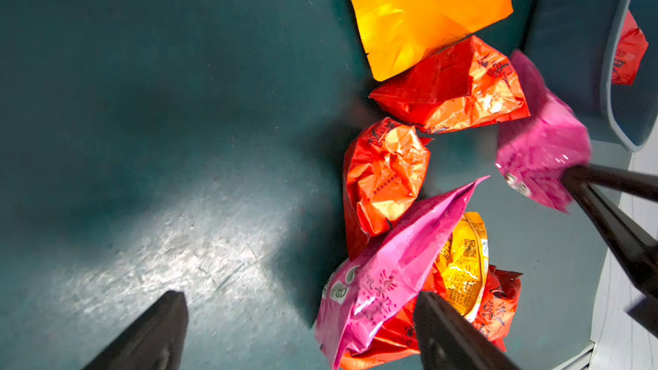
In the gripper's forward direction, the gap from the tips to the pink packet near <375, 282> measures 3.9 cm.
From the hand's current position, the pink packet near <375, 282> is to the right.
